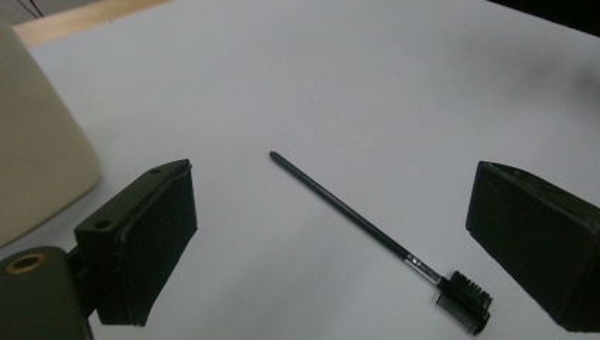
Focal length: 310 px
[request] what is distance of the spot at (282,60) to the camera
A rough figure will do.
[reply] 306 mm
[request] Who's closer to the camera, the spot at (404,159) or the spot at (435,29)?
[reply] the spot at (404,159)
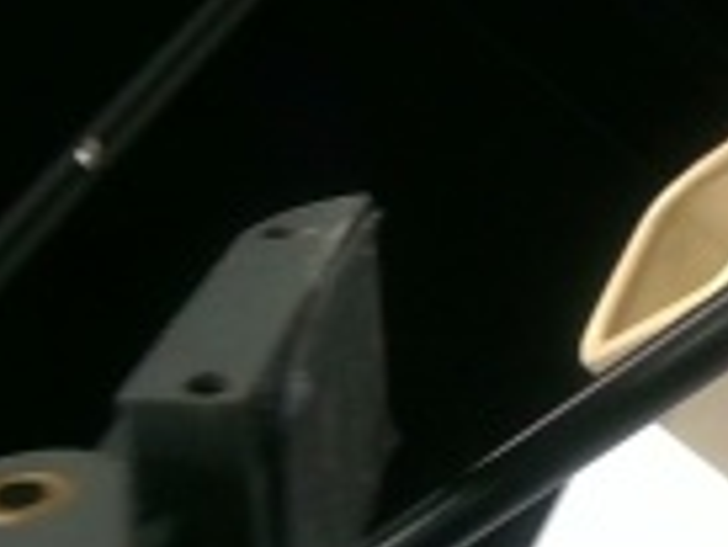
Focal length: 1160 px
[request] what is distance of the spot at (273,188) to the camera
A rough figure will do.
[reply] 1284 mm
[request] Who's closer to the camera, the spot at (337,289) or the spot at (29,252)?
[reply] the spot at (337,289)
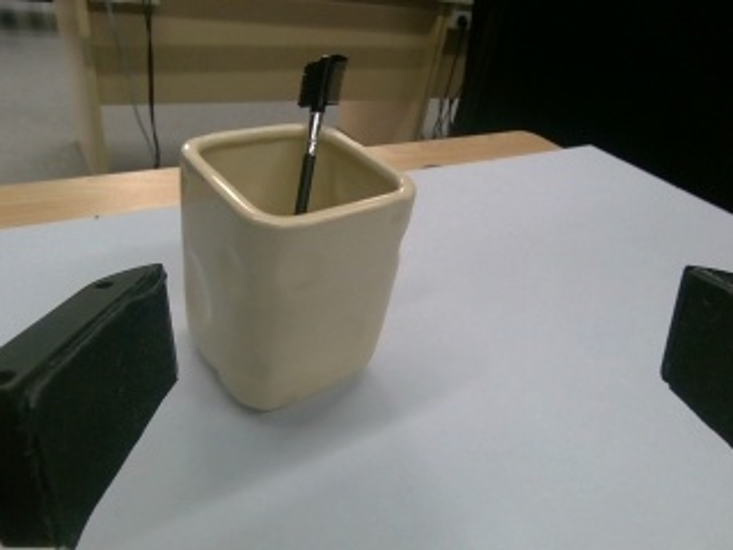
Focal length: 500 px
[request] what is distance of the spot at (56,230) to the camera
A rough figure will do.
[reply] 322 mm
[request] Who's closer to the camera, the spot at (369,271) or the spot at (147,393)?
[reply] the spot at (147,393)
